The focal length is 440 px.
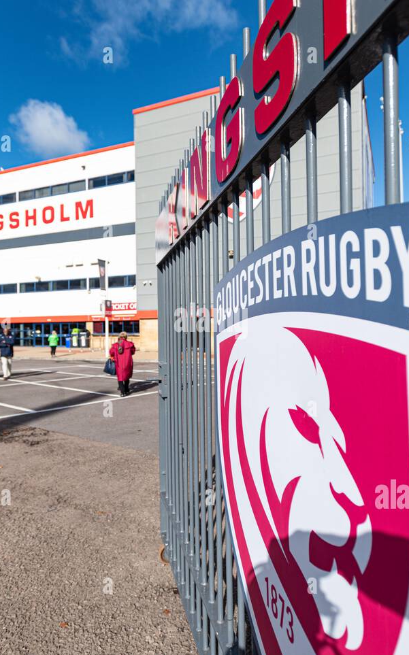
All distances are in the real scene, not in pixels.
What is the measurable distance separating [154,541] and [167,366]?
1.66 meters

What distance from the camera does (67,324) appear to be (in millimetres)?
33190

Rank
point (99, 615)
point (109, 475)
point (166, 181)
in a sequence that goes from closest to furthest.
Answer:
point (99, 615)
point (109, 475)
point (166, 181)

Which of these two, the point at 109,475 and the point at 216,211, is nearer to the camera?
the point at 216,211

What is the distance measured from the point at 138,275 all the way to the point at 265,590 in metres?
29.1

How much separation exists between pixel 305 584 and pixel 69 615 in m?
2.37

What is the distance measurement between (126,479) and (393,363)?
5272 mm

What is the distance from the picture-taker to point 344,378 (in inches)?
42.3

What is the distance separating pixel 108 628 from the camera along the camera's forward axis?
2.75m

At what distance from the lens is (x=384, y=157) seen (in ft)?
3.20

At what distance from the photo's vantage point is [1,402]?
11451 mm

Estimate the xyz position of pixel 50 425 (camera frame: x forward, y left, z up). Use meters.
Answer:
(8.73, 3.08, -1.97)

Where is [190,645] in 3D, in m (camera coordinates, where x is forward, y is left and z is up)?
(2.60, 0.08, -1.97)

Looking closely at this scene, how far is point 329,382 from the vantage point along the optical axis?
114 centimetres

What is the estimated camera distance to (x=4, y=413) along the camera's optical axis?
32.8 ft

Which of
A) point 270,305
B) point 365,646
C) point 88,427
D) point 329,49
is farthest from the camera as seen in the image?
point 88,427

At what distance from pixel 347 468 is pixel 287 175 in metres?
1.02

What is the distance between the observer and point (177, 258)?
11.3ft

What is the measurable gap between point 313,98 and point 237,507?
1545 mm

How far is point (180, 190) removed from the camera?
3.16 meters

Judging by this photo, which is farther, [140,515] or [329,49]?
[140,515]

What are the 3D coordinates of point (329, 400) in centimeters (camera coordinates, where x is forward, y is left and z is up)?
(114, -33, -19)

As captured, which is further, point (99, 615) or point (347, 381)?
point (99, 615)
